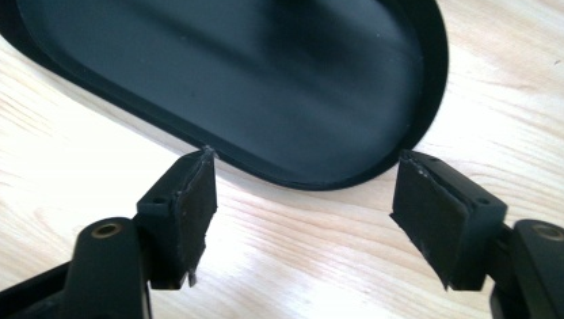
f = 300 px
Operator: Work out how far the spot at pixel (334, 192) is from the spot at pixel (148, 179). Report lengths in inches. Format: JSON
Robot: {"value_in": 5.0}
Operator: quick q: the spot at pixel (263, 35) under 20 inches from the cam? Format: JSON
Robot: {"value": true}
Operator: the camera and the spot at pixel (148, 179) less than 10 inches apart? Format: JSON
Robot: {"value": true}
Operator: Please tell me the depth of the spot at pixel (334, 192) as seen from the camera. Report lengths in inches. Format: JSON
Robot: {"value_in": 7.9}
